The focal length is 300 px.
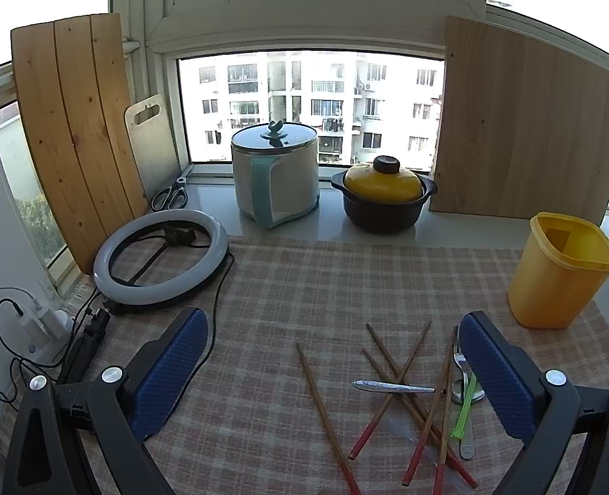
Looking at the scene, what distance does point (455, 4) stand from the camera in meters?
0.39

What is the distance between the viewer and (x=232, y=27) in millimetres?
488

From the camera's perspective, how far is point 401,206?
1.604 feet

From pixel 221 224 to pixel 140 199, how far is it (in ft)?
0.77

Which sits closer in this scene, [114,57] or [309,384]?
[309,384]

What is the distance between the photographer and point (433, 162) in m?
0.57

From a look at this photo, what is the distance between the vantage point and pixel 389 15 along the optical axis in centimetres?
43.6

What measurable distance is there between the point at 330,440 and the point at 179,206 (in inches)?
22.13

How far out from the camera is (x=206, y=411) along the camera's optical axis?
296mm

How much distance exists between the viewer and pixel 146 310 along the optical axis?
407 millimetres

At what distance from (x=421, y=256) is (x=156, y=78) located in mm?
682

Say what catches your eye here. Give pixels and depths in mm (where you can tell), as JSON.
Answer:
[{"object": "ring light", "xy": [161, 261]}, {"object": "checked cloth", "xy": [280, 289], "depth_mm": 445}, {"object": "metal knife", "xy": [394, 387], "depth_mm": 295}, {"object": "yellow lid", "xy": [384, 200], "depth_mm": 500}, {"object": "white pot", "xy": [275, 177], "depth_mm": 501}]

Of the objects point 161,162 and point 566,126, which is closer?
point 566,126

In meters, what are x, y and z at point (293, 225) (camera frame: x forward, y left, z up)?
(0.576, 0.021, 0.042)

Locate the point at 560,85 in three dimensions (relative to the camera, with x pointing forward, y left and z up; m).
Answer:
(0.399, -0.536, 0.334)

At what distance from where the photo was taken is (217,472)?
0.787 feet

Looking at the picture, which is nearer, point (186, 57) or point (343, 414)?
point (343, 414)

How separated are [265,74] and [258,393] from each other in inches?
24.78
